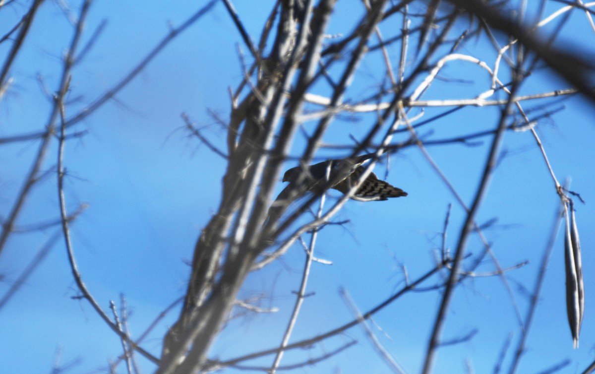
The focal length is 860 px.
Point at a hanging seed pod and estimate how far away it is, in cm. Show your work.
Pixel: (572, 282)
Edge pixels: (567, 207), (576, 347)
Apparent size = sqrt((576 - 567)**2 + (347 - 207)**2) = 140 px
Physical size ~ 24.4 cm
Distance from the camera = focal length * physical size / apparent size = 860 * 24.4 / 140 = 149.9 cm
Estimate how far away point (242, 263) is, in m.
1.234
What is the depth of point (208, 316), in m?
1.252
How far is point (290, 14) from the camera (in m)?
1.457
